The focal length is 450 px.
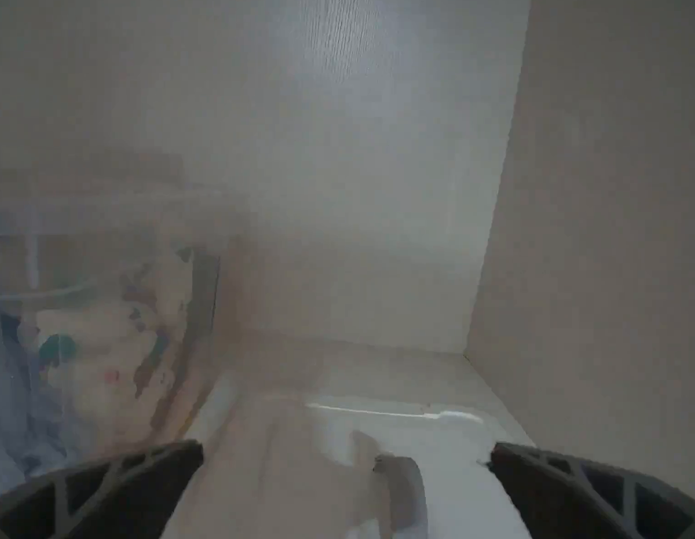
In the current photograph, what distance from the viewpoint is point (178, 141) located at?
2.166ft

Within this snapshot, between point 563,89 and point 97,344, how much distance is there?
0.564m

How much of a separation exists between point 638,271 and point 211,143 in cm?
57.3

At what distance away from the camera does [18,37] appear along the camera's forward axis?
24.12 inches

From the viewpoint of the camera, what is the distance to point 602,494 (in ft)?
0.240

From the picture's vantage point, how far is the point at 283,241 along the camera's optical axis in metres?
0.699

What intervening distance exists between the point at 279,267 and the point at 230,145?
0.196m

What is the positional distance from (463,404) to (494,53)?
50.7cm

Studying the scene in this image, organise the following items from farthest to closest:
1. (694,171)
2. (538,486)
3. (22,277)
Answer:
(694,171)
(22,277)
(538,486)

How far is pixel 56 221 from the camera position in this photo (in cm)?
15.8

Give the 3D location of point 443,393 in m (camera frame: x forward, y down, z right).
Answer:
(0.566, 0.161, 0.126)

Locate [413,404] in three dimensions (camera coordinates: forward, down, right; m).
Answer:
(0.522, 0.161, 0.080)

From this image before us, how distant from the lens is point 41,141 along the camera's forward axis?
64.8cm

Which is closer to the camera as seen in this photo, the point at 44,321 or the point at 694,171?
the point at 44,321

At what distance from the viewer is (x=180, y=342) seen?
1.120ft

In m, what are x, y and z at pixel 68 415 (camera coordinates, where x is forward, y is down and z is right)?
(0.192, 0.066, -0.132)

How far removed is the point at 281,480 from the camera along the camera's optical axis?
1.131 ft

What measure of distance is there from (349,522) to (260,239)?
476 mm

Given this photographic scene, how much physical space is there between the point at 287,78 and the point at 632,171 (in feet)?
1.543

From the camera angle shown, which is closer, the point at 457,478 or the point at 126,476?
the point at 126,476

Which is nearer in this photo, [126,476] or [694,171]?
[126,476]

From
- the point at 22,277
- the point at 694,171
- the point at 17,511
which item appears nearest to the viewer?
the point at 17,511

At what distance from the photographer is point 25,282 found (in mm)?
160
